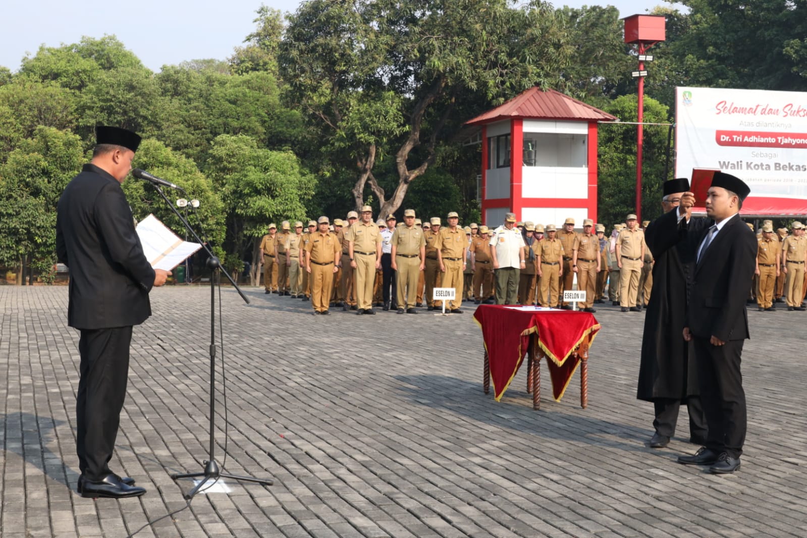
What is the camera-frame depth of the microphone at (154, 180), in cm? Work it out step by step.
Edge pixels: (131, 170), (182, 189)
Actual span parallel to the image plane ≈ 33.0 cm
Apparent span = sqrt((182 - 131)^2 + (189 - 170)^2) = 54 px
Focal length ≈ 930 px
Distance from the camera = focal length * actual span / apparent span = 930 * 33.0 / 54 = 568.3 cm
